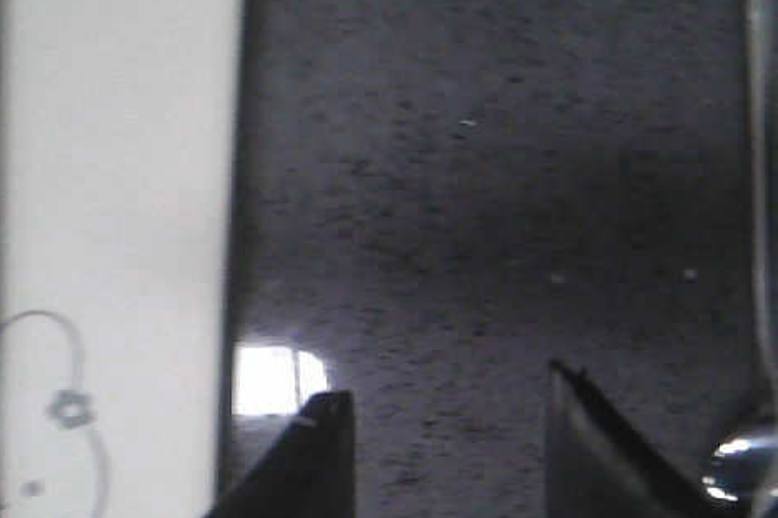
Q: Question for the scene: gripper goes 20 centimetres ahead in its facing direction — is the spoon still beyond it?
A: No
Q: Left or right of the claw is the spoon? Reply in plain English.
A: In the photo, the spoon is found to the right of the gripper.
